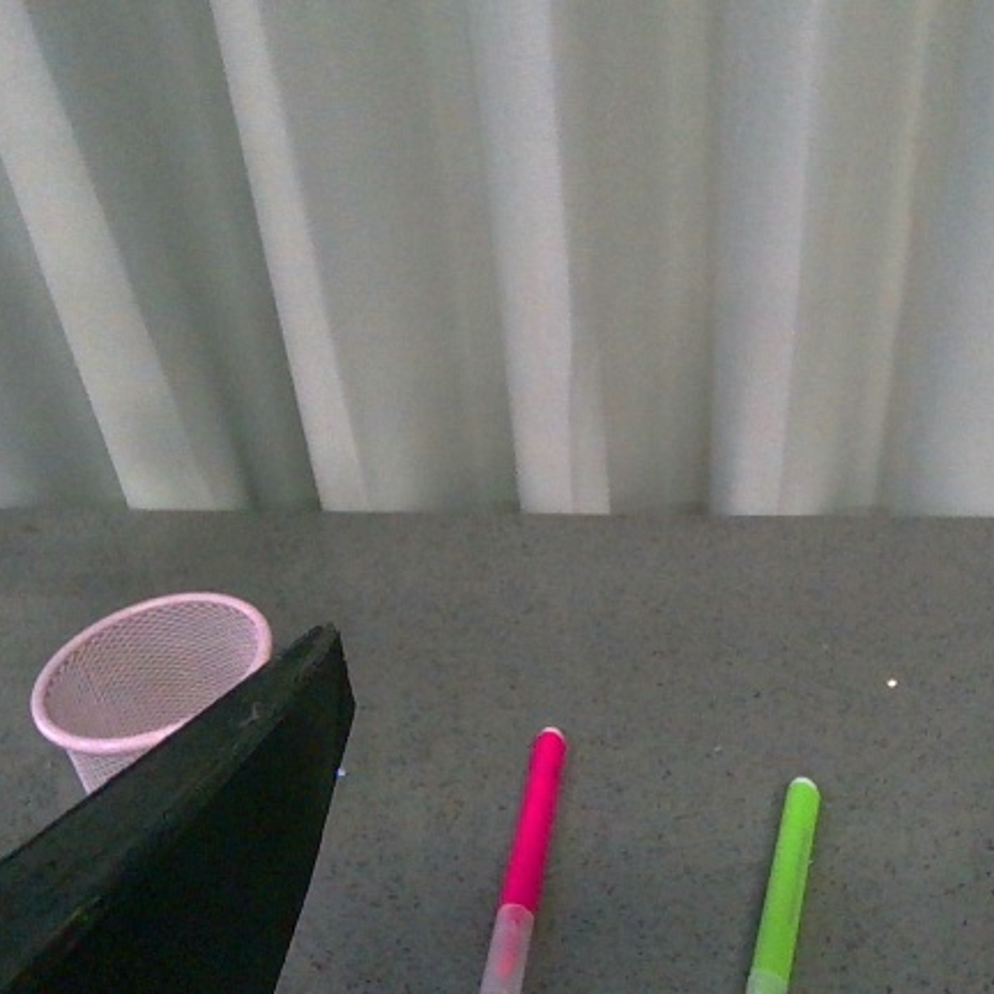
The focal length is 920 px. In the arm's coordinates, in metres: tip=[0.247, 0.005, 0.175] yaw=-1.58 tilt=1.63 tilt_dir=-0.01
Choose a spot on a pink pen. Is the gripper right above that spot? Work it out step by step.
Pink pen: at (525, 829)
Where the gripper would land: below the image
Error right in the image ≈ -0.067 m
Error up in the image ≈ 0.207 m
Image right, in the arm's axes = (cos(yaw), sin(yaw)) = (cos(-1.58), sin(-1.58)) = (-0.009, -1.000)
Image up, in the arm's axes = (-sin(yaw), cos(yaw)) = (1.000, -0.009)
Move = error right × image right + error up × image up = -0.067 × (-0.009, -1.000) + 0.207 × (1.000, -0.009) = (0.208, 0.065) m
New position = tip + move = (0.247, 0.005) + (0.208, 0.065) = (0.455, 0.070) m
Length of the move = √(0.208² + 0.065²) = 0.218 m
Lined up (within 0.02 m)? 0.218 ≥ 0.02, so no
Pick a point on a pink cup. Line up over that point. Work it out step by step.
Pink cup: at (148, 675)
Where the gripper would land: below the image
Error right in the image ≈ -0.239 m
Error up in the image ≈ 0.245 m
Image right, in the arm's axes = (cos(yaw), sin(yaw)) = (cos(-1.58), sin(-1.58)) = (-0.009, -1.000)
Image up, in the arm's axes = (-sin(yaw), cos(yaw)) = (1.000, -0.009)
Move = error right × image right + error up × image up = -0.239 × (-0.009, -1.000) + 0.245 × (1.000, -0.009) = (0.247, 0.237) m
New position = tip + move = (0.247, 0.005) + (0.247, 0.237) = (0.494, 0.242) m
Length of the move = √(0.247² + 0.237²) = 0.342 m
Lined up before moving (within 0.02 m)? 0.342 ≥ 0.02, so no
